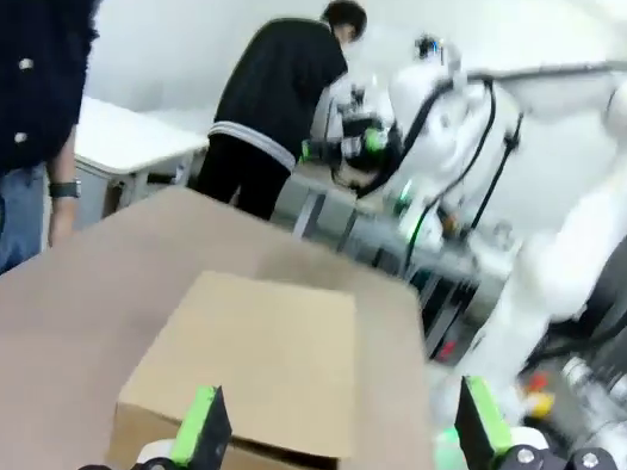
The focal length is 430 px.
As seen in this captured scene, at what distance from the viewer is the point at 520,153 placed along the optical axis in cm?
309.4

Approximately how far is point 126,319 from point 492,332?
610mm

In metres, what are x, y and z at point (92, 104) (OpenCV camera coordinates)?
(-0.783, -0.473, 1.352)

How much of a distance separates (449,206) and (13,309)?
7.076ft

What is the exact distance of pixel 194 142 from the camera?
53.28 inches

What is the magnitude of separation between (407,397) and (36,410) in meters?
0.47

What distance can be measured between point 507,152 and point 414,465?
76.14 inches

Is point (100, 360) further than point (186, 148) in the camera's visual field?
No

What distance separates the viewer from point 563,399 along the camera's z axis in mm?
876

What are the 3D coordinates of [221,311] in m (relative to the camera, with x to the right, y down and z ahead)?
(-0.093, 0.077, 0.424)

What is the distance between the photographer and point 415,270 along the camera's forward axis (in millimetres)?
1856

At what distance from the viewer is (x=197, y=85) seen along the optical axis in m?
2.91

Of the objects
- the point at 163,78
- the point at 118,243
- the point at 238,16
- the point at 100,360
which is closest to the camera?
the point at 100,360

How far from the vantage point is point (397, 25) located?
2.84m

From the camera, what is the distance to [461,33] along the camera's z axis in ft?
9.23

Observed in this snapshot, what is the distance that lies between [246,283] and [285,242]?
1.330ft

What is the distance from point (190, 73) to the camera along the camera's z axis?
9.087ft

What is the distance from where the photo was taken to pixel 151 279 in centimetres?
58.4

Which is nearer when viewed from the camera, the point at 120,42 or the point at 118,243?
the point at 118,243

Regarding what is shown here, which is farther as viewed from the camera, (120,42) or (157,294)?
(120,42)

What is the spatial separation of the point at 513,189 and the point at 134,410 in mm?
3414

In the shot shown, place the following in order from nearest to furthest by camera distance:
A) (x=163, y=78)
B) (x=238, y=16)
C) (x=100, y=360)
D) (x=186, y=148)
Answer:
(x=100, y=360)
(x=186, y=148)
(x=163, y=78)
(x=238, y=16)

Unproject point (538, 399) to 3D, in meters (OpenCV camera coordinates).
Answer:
(0.498, 0.355, 0.814)
